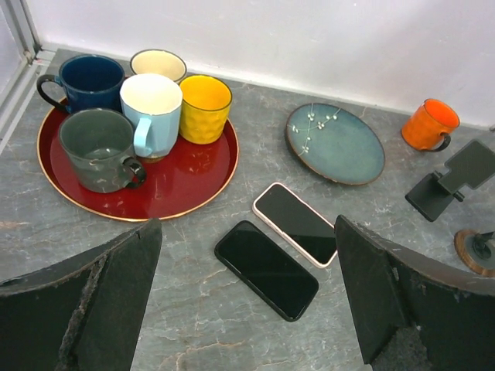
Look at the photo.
Since the yellow mug near (206, 96) won't move, the phone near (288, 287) must go to the left in the image to meet it.
Horizontal move in the image needed to bring the phone to the red tray near (184, 181): left.
Horizontal move in the image needed to bring the phone to the light blue mug near (150, 96): left.
The way the red tray near (184, 181) must go, vertically in the frame, to land at the phone is down.
The way the phone must go, vertically in the frame, to land at the light blue mug near (150, 96) is up.
